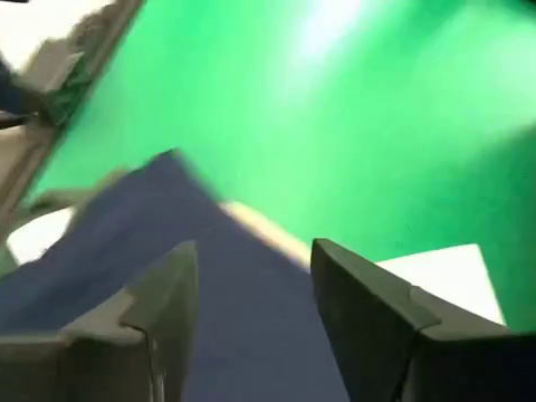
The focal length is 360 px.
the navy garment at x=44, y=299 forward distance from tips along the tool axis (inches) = 2
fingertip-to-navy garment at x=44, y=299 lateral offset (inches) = left by 4
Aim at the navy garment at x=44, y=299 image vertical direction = down
